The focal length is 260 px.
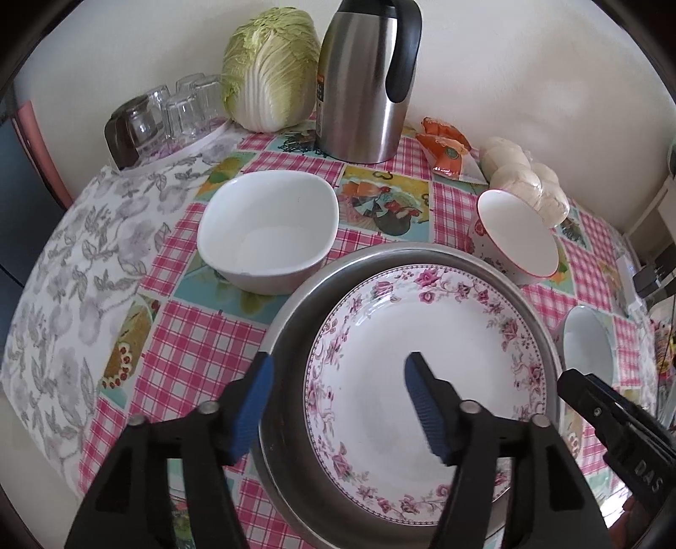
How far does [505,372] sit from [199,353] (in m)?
0.254

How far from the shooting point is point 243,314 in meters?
0.214

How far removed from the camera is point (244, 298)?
22.1 centimetres

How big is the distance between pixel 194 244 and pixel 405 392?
24.7cm

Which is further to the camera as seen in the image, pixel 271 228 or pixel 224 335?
pixel 271 228

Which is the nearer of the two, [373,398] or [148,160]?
[373,398]

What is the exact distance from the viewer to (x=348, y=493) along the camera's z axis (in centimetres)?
10.8

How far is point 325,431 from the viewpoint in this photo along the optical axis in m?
0.135

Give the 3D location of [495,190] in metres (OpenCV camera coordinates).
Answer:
(0.175, -0.110, 0.231)

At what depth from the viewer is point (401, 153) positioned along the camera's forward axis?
35.3 cm

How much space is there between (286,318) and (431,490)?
0.149 meters

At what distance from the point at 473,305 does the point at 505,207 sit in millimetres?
149

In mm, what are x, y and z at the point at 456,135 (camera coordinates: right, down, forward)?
(197, -255, 338)

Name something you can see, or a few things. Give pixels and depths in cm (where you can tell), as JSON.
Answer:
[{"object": "cabbage", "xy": [271, 63]}, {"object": "floral-rimmed white plate", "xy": [461, 359], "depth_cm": 18.0}, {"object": "wide steel pan", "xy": [291, 330], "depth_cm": 15.0}, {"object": "steel thermos", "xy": [363, 80], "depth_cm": 22.5}, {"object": "square white bowl", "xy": [268, 238], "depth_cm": 24.8}]

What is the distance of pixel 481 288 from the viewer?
0.181m

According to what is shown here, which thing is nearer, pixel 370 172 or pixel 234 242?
pixel 234 242

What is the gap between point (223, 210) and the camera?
20.4cm

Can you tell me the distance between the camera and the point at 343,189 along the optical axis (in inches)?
11.52
